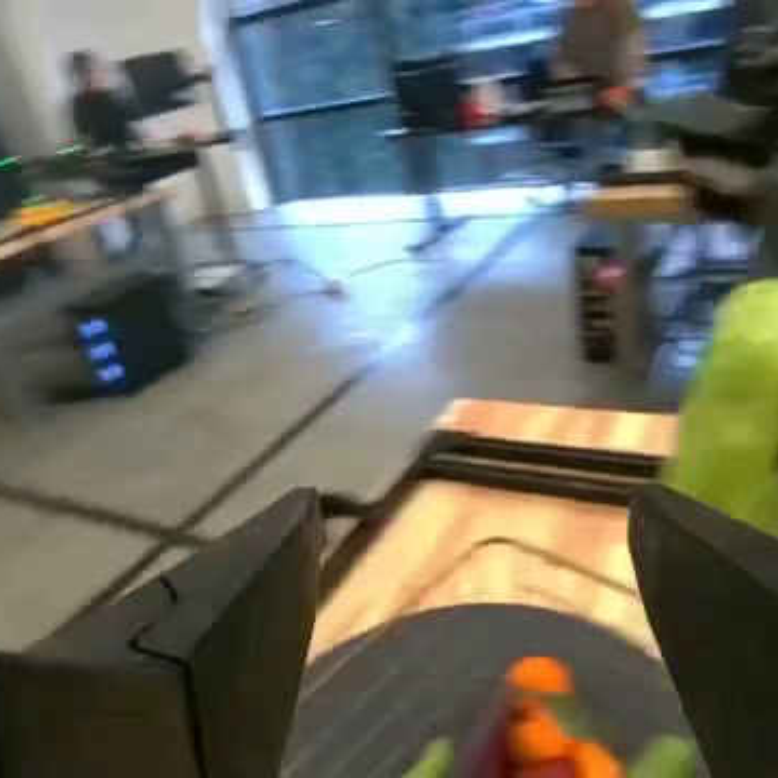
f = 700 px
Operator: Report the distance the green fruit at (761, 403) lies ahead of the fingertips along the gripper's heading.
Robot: Approximately 90mm.
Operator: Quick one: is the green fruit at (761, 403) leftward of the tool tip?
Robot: No.
